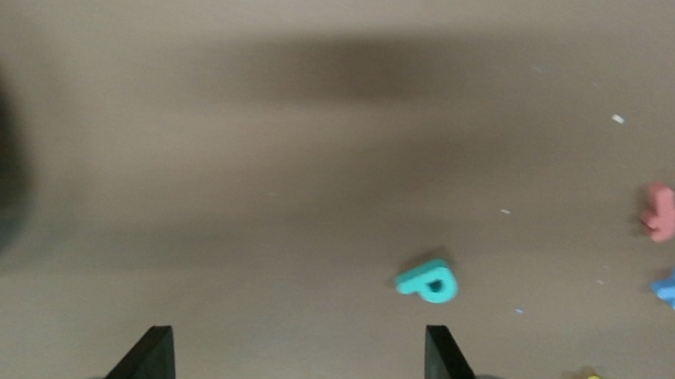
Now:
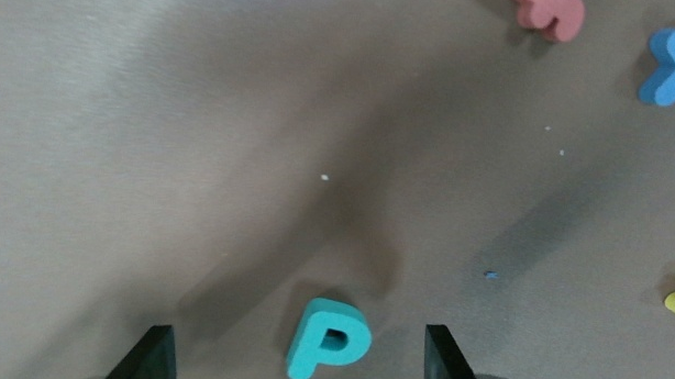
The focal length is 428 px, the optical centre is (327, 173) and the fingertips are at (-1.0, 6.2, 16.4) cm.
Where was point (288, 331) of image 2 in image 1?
[412, 263]
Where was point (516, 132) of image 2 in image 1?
[592, 258]
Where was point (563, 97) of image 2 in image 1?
[625, 260]
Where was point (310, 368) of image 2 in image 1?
[410, 290]
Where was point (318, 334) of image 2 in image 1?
[432, 277]
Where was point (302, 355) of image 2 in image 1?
[415, 281]
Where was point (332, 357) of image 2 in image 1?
[426, 293]
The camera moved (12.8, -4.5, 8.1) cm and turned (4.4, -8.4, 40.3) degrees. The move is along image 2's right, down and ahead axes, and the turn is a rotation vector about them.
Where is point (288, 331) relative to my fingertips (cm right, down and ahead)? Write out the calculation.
In image 1: (412, 263)
Lens distortion: small
With the camera's turn undone = (412, 263) rotated by (-4.4, 8.4, -40.3) degrees = (529, 197)
Disparity in x = 529 - 288 = 241 px
Pixels from centre = 529 - 327 = 202 px
Depth = (focal length · move right - pixels from centre · move ahead) / disparity = (428 · 12.8 - 202 · 8.1) / 241 = (5478.4 - 1636.2) / 241 = 3842.2 / 241 = 15.9 cm
Right of the camera = (x - centre x) · depth / focal length = (288 - 327) · 15.9 / 428 = -1.4 cm
Down from the camera = (y - centre y) · depth / focal length = (331 - 173) · 15.9 / 428 = 5.9 cm
From the fingertips = (right, down, depth) - fingertips = (-1.4, 5.9, 15.9) - (-1.0, 6.2, 16.4) = (-0.4, -0.3, -0.5) cm
Would closing now pinch that exact spot? yes
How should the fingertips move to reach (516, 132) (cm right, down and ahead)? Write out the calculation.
In image 1: (592, 258)
Lens distortion: small
With the camera's turn undone = (592, 258) rotated by (-4.4, 8.4, -40.3) degrees = (687, 63)
Disparity in x = 687 - 516 = 171 px
Pixels from centre = 687 - 327 = 360 px
Depth = (focal length · move right - pixels from centre · move ahead) / disparity = (428 · 12.8 - 360 · 8.1) / 171 = (5478.4 - 2916) / 171 = 2562.4 / 171 = 15.0 cm
Right of the camera = (x - centre x) · depth / focal length = (516 - 327) · 15.0 / 428 = 6.6 cm
Down from the camera = (y - centre y) · depth / focal length = (132 - 173) · 15.0 / 428 = -1.4 cm
From the fingertips = (right, down, depth) - fingertips = (6.6, -1.4, 15.0) - (-1.0, 6.2, 16.4) = (7.6, -7.6, -1.4) cm
Would closing now pinch that exact spot? no
